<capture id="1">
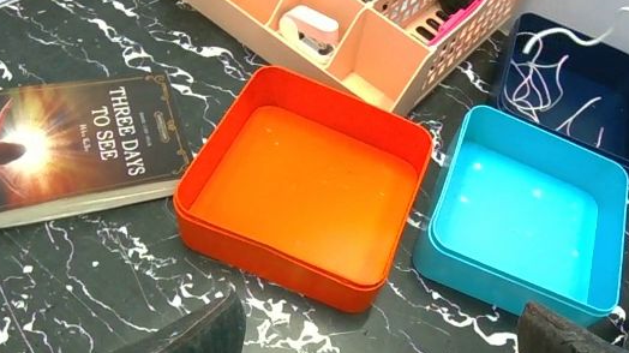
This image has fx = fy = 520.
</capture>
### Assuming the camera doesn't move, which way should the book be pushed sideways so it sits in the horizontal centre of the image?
right

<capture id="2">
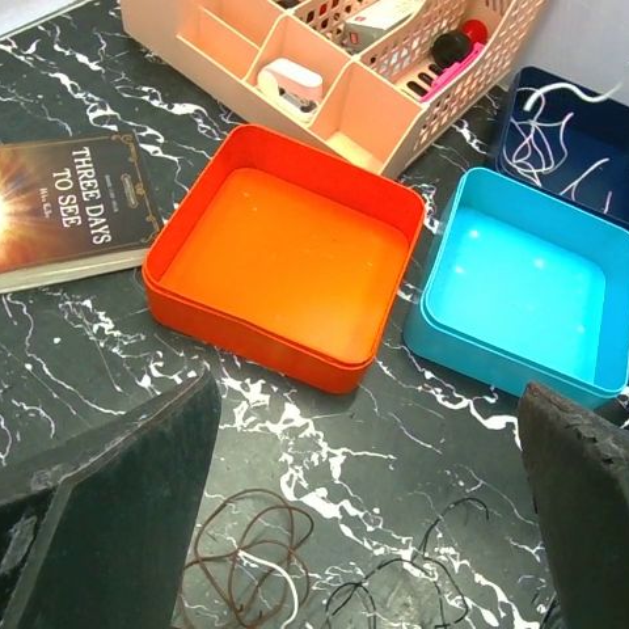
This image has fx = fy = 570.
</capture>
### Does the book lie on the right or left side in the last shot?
left

